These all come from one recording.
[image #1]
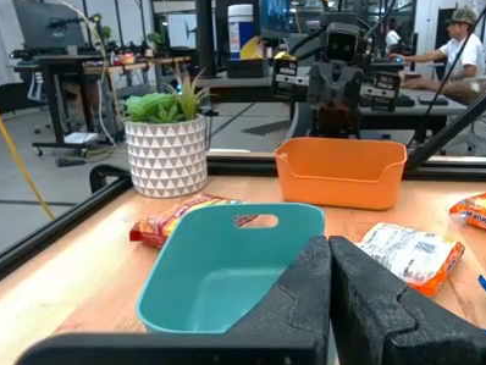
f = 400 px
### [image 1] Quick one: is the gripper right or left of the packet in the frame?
left

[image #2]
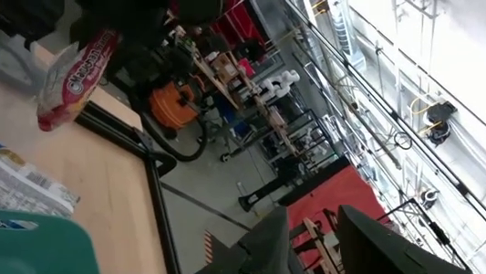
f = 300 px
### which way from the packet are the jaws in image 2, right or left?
right

